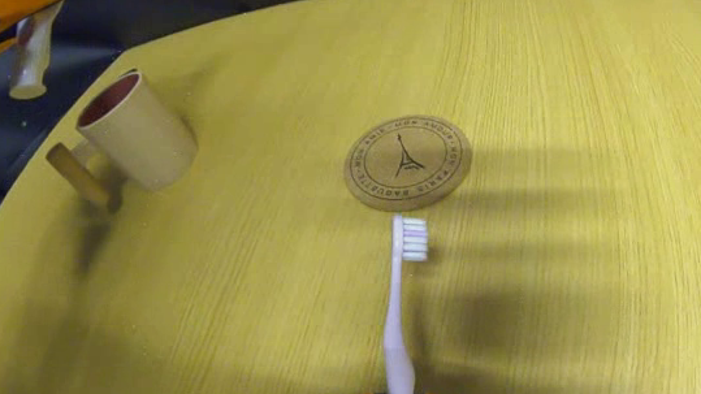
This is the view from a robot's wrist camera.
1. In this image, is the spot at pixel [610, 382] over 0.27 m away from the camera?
No.
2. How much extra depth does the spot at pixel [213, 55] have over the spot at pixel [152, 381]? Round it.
0.28 m.
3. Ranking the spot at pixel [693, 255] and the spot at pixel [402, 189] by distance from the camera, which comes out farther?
The spot at pixel [402, 189].
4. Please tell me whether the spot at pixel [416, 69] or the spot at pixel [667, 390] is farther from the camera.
The spot at pixel [416, 69].
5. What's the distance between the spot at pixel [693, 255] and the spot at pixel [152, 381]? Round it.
0.39 m.
